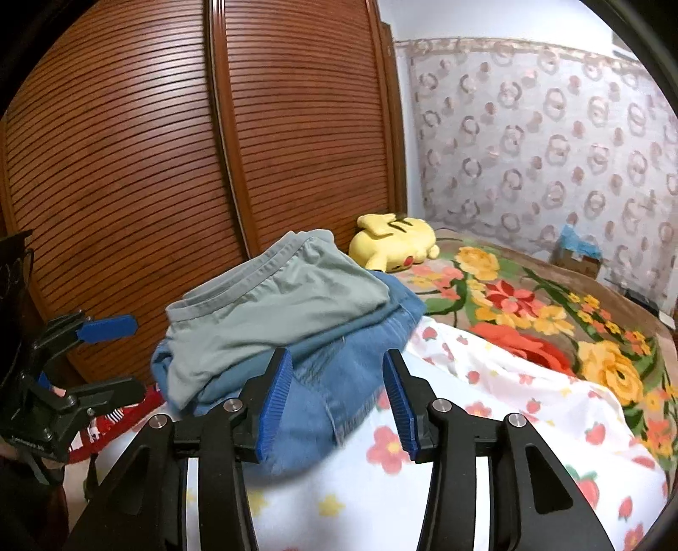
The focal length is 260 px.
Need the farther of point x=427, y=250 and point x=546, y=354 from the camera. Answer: point x=427, y=250
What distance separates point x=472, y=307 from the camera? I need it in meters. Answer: 0.768 m
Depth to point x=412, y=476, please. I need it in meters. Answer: 0.181 m
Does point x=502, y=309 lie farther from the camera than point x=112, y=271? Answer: yes
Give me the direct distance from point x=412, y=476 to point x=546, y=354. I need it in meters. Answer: 0.646 m
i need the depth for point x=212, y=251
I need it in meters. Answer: 0.768 m
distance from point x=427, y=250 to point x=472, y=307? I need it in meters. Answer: 0.368 m
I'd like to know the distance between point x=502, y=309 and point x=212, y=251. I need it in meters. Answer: 0.961 m
